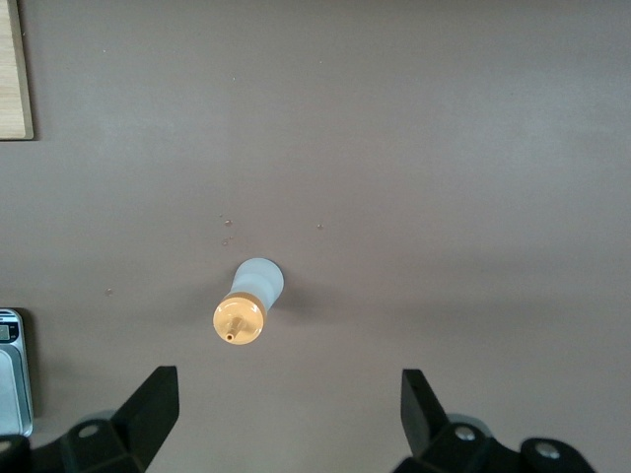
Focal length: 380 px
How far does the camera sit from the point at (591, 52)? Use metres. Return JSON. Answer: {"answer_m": 0.509}
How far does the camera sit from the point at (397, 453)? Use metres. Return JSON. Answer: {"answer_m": 0.603}
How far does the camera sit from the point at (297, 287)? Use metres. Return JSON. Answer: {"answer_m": 0.559}
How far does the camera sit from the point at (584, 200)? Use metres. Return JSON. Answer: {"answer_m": 0.540}
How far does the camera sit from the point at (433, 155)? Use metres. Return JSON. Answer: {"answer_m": 0.529}
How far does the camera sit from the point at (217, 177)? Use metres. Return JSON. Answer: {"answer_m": 0.533}
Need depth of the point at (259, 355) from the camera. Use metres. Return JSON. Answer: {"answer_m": 0.576}
